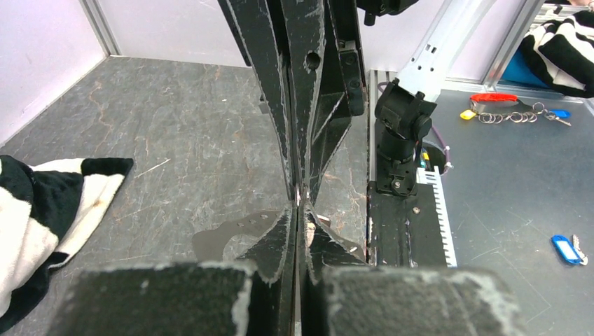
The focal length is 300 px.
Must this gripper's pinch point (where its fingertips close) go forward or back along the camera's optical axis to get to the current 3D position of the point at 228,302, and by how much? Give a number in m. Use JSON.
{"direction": "back", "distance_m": 0.118}

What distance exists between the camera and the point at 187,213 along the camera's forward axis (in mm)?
489

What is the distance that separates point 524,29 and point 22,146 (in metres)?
1.06

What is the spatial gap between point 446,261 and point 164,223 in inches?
17.04

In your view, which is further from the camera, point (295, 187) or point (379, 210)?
point (379, 210)

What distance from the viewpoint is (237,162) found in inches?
22.28

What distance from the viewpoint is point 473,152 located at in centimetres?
59.3

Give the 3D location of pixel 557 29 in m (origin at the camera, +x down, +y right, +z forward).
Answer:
(-0.314, 0.573, 0.674)

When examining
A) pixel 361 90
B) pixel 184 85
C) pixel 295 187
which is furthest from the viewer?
pixel 184 85

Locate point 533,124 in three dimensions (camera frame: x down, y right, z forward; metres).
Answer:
(-0.098, 0.508, 0.658)

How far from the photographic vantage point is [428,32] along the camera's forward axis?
436mm

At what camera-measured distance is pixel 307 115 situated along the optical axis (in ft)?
0.52

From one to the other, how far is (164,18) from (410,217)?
75.2cm

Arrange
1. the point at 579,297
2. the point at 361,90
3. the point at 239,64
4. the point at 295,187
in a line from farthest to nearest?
the point at 239,64
the point at 579,297
the point at 361,90
the point at 295,187

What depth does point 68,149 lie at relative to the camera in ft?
1.90

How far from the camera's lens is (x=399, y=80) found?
0.47 meters

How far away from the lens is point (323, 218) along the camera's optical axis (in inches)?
19.25

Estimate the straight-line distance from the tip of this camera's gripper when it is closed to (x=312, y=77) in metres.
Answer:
0.07

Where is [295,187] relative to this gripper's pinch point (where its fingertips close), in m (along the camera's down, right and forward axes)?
(-0.009, -0.001, 0.008)

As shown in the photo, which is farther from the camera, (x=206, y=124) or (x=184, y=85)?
(x=184, y=85)

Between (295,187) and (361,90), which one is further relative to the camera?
(361,90)

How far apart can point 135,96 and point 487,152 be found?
2.521 ft

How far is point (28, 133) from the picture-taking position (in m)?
0.61

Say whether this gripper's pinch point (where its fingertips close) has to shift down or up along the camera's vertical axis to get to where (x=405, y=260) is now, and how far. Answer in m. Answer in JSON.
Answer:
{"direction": "down", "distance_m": 0.115}

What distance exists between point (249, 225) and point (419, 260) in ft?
0.85

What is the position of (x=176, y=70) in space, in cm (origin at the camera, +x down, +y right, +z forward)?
(-25.4, -32.2, 77.7)

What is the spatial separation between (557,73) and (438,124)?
0.31 m
